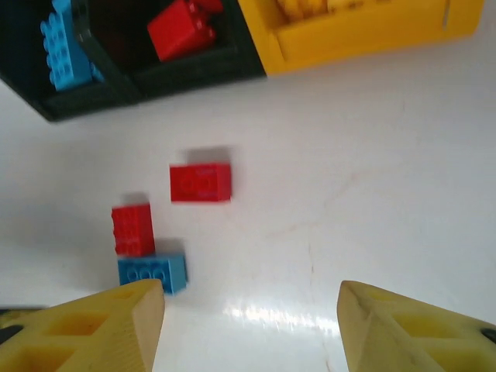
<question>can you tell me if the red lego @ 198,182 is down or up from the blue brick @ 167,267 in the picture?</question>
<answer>up</answer>
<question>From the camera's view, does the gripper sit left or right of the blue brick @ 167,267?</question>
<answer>right</answer>
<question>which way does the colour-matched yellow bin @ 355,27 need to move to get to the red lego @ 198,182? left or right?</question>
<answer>left</answer>
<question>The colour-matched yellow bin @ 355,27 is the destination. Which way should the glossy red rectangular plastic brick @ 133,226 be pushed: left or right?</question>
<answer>right</answer>
